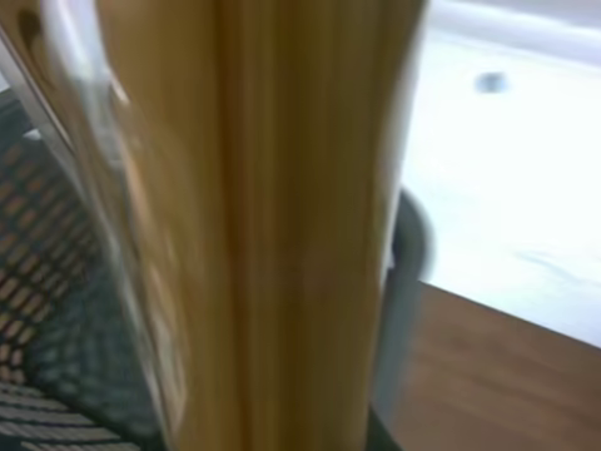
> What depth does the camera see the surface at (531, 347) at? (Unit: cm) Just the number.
55.5
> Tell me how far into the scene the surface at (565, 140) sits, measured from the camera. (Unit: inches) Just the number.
13.6
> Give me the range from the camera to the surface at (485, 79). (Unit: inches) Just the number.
13.1
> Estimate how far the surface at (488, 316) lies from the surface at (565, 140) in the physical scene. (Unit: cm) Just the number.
30.6
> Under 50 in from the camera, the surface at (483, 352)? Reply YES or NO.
YES.
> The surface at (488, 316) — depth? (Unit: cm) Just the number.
57.7
